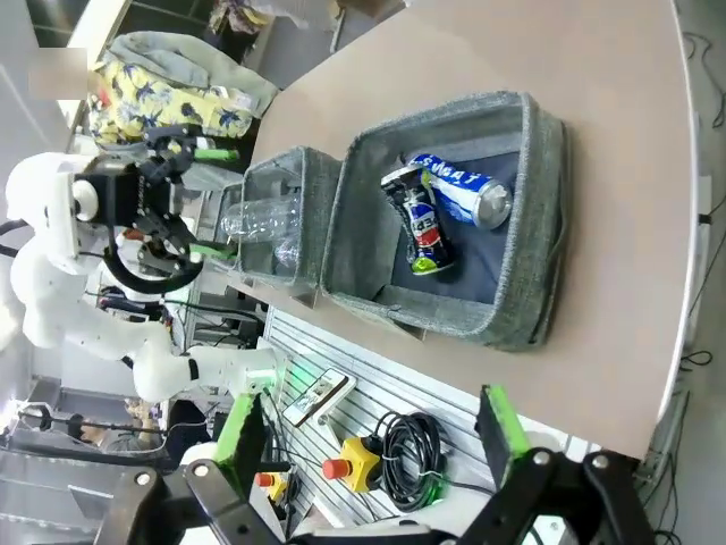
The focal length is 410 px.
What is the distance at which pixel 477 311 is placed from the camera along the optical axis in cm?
40.3

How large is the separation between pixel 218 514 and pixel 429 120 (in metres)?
0.423

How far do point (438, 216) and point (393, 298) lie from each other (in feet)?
0.405

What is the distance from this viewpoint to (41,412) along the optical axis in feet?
5.850

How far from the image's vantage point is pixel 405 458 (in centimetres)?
64.1

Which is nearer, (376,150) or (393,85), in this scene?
(376,150)

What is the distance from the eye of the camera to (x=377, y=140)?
51.4 centimetres

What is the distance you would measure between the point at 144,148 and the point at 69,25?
388.5 centimetres

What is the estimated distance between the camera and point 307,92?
3.058ft

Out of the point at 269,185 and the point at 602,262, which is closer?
the point at 602,262

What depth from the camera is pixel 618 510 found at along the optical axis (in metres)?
0.069

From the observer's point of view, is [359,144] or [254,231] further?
[254,231]

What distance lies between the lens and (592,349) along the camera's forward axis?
12.00 inches

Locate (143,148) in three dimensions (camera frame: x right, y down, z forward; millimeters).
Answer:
(-781, -473, 1256)

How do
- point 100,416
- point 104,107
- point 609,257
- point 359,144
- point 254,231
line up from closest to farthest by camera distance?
point 609,257 < point 359,144 < point 254,231 < point 104,107 < point 100,416

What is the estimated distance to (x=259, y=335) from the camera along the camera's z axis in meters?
2.682

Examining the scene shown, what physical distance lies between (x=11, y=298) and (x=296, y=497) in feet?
13.748

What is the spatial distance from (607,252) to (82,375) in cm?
557.2

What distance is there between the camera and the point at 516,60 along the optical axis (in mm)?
408

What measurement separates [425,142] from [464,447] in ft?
1.409

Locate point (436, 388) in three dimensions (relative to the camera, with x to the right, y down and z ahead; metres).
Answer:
(0.116, 0.170, 0.627)

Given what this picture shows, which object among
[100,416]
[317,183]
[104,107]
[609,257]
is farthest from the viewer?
[100,416]

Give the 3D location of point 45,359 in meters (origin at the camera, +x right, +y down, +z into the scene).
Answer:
(-3.934, 0.965, 3.926)
